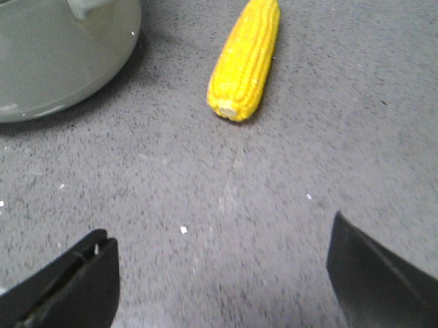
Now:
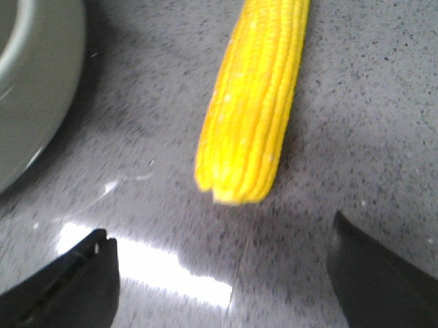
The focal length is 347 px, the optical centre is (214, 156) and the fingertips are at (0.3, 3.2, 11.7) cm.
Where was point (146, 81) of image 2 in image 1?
[175, 60]
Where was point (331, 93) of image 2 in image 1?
[295, 72]
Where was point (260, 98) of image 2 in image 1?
[250, 50]
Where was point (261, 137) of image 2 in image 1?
[250, 69]
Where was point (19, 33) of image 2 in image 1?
out of view
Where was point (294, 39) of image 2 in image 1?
[270, 28]
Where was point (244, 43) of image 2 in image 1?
[240, 26]
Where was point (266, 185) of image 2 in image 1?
[253, 99]
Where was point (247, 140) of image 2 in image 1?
[242, 69]
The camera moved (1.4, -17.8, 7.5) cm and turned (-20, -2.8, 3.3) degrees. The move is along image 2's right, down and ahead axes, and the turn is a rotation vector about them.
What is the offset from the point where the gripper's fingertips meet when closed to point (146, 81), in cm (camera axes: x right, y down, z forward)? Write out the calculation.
Same point in image 1: (175, 60)
Lens distortion: small
Without the rotation = (175, 60) rotated by (20, 2.8, -3.3) degrees = (176, -88)
Disparity in y = -88 − 81 = -169 px
Pixels from centre = -88 − 156 = -244 px
Depth = (focal length × move down − pixels from centre × move ahead) / disparity = (347 × (-17.8) − (-244) × 7.5) / (-169) = (-6176.6 − (-1830)) / (-169) = -4346.6 / (-169) = 25.7 cm
Right of the camera = (x − centre x) × depth / focal length = (146 − 214) × 25.7 / 347 = -5.0 cm
Down from the camera = (y − centre y) × depth / focal length = (81 − 156) × 25.7 / 347 = -5.6 cm
From the fingertips = (right, down, depth) − fingertips = (-5.0, -5.6, 25.7) − (0.3, 3.2, 11.7) = (-5.3, -8.8, 14.0) cm
Between the fingers? no
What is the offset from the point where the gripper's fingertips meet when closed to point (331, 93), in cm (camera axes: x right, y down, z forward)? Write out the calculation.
Same point in image 1: (295, 72)
Lens distortion: small
Without the rotation = (295, 72) rotated by (20, 2.8, -3.3) degrees = (319, -83)
Disparity in y = -83 − 93 = -176 px
Pixels from centre = -83 − 156 = -239 px
Depth = (focal length × move down − pixels from centre × move ahead) / disparity = (347 × (-17.8) − (-239) × 7.5) / (-176) = (-6176.6 − (-1792.5)) / (-176) = -4384.1 / (-176) = 24.9 cm
Right of the camera = (x − centre x) × depth / focal length = (331 − 214) × 24.9 / 347 = 8.4 cm
Down from the camera = (y − centre y) × depth / focal length = (93 − 156) × 24.9 / 347 = -4.5 cm
From the fingertips = (right, down, depth) − fingertips = (8.4, -4.5, 24.9) − (0.3, 3.2, 11.7) = (8.1, -7.7, 13.2) cm
Between the fingers? no
